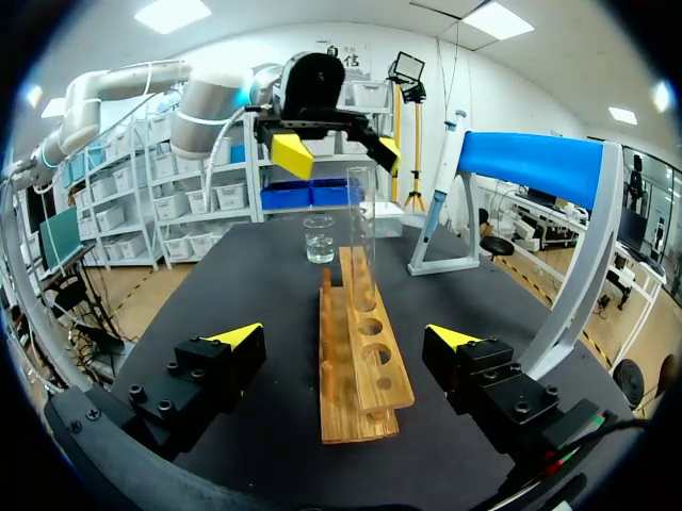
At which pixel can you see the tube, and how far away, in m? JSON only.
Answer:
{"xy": [361, 229], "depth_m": 0.169}

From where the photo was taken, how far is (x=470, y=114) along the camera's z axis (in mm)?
2092

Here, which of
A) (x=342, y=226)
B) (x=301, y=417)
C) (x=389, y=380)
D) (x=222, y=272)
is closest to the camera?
(x=389, y=380)

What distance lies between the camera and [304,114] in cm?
21.1

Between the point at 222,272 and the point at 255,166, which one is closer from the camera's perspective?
the point at 222,272

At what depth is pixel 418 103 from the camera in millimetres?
1661

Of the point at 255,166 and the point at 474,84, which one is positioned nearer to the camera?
the point at 255,166

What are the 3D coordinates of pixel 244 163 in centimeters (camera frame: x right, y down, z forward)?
(-84.2, -71.7, 164.3)

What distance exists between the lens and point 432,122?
211.0 cm

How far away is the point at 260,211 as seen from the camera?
182.6 cm

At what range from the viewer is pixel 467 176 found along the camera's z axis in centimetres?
35.2

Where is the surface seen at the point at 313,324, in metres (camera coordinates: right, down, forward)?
(-0.045, 0.105, 0.302)

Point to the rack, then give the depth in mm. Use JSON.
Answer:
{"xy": [356, 351], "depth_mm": 155}

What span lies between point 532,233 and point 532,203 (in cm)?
114.9

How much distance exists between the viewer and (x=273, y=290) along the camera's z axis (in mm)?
378

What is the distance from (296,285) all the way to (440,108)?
103.70 inches

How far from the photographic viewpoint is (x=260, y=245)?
560mm

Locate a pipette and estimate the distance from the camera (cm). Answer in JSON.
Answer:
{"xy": [440, 175], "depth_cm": 31.8}

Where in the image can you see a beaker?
(318,238)

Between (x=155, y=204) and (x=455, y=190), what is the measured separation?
11.083 feet

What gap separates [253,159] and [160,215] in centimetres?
117.5
